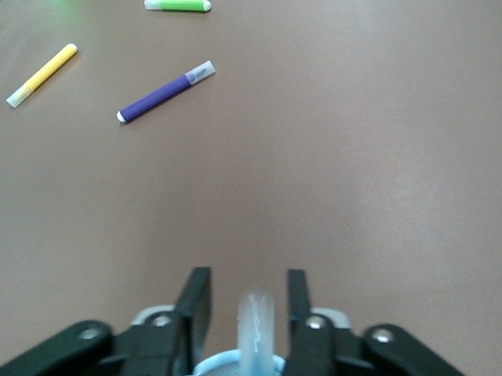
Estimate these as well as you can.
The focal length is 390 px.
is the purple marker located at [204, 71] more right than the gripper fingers No.
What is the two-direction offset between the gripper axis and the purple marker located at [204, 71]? 0.076 m left; 0.121 m up.
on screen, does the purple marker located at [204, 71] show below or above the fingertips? Above.
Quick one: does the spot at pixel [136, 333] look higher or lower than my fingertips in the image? Lower.
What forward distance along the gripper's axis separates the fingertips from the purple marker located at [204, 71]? ~0.336 m.
